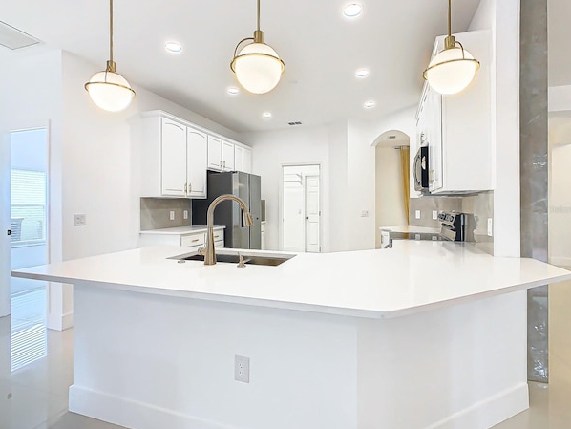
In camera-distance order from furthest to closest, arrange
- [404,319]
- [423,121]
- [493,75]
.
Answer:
[423,121] > [493,75] > [404,319]

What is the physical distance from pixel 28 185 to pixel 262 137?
4.02 m

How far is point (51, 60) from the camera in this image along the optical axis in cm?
312

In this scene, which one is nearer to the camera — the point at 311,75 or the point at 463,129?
the point at 463,129

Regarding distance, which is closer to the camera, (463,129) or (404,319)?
(404,319)

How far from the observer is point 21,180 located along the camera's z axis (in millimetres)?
5025

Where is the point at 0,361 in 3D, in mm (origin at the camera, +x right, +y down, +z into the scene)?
(-2199, 1133, 2530)

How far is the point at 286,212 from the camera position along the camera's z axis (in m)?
8.06

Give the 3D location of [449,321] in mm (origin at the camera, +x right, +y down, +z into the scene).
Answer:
(800, 522, 1642)

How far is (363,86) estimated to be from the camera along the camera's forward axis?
4133 millimetres

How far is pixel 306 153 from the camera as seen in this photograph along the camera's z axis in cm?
628

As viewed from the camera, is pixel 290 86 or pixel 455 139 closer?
pixel 455 139

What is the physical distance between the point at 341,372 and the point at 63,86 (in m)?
3.44

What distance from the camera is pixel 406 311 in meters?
1.10

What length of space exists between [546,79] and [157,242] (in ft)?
13.0

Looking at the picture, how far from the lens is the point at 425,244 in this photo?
2977 mm

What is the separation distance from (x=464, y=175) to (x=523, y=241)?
21.9 inches

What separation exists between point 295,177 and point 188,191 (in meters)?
3.86

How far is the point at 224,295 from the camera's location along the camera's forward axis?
129cm

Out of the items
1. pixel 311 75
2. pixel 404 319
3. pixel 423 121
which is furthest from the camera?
pixel 311 75

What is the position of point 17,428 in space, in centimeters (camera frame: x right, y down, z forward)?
(-144, 115, 177)

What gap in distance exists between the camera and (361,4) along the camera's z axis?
2.44m

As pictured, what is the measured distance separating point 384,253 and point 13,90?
3.94 metres
